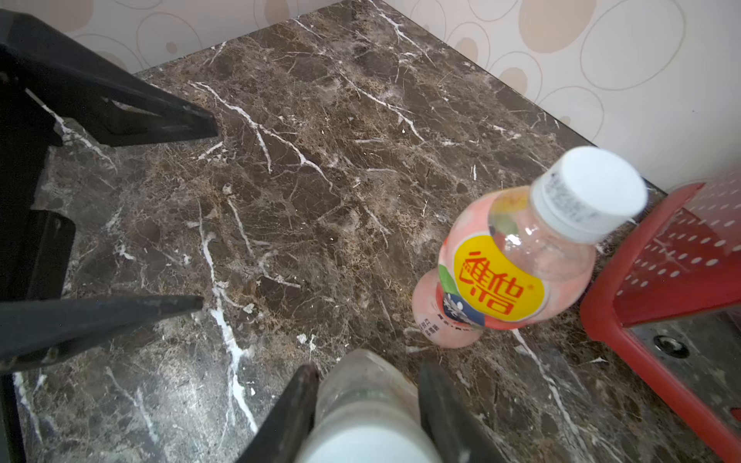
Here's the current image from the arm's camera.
(1) Q: how far are the fingertips from the white cap @ 590,191? I need it in millimeters.
Solution: 98
